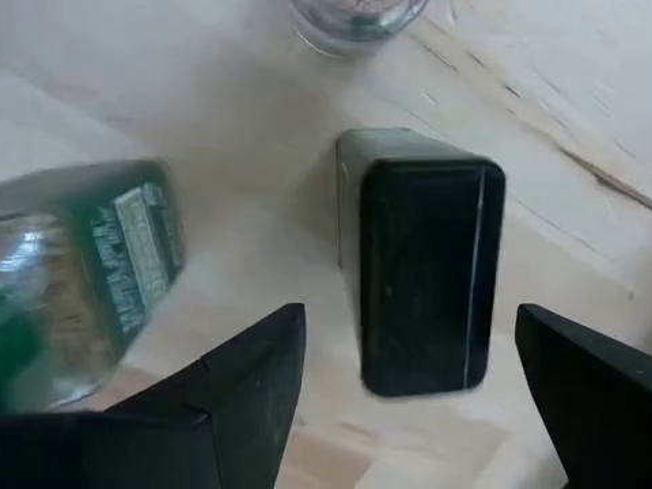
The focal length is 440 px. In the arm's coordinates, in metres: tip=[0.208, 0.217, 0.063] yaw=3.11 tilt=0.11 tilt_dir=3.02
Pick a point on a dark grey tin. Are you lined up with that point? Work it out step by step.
Dark grey tin: pixel (425, 272)
Spot straight below the gripper: (416, 320)
Error right in the picture ≈ -0.001 m
Error up in the picture ≈ 0.017 m
Picture right, in the arm's axes = (cos(yaw), sin(yaw)) = (cos(3.11), sin(3.11)) = (-1.000, 0.032)
Picture up, in the arm's axes = (-sin(yaw), cos(yaw)) = (-0.032, -1.000)
Move = error right · picture right + error up · picture up = -0.001 · (-1.000, 0.032) + 0.017 · (-0.032, -1.000) = (0.000, -0.017) m
Goal = tip + move = (0.208, 0.217) + (0.000, -0.017) = (0.208, 0.200) m
Distance to move = √(0.000² + (-0.017)²) = 0.017 m
Lined up (within 0.02 m)? 0.017 < 0.02, so yes
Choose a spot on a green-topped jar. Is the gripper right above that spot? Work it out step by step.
Green-topped jar: pixel (52, 306)
Spot straight below the gripper: (416, 320)
Error right in the picture ≈ -0.074 m
Error up in the picture ≈ 0.016 m
Picture right, in the arm's axes = (cos(yaw), sin(yaw)) = (cos(3.11), sin(3.11)) = (-1.000, 0.032)
Picture up, in the arm's axes = (-sin(yaw), cos(yaw)) = (-0.032, -1.000)
Move = error right · picture right + error up · picture up = -0.074 · (-1.000, 0.032) + 0.016 · (-0.032, -1.000) = (0.073, -0.018) m
Goal = tip + move = (0.208, 0.217) + (0.073, -0.018) = (0.281, 0.199) m
Distance to move = √(0.073² + (-0.018)²) = 0.075 m
Lined up (within 0.02 m)? 0.075 ≥ 0.02, so no
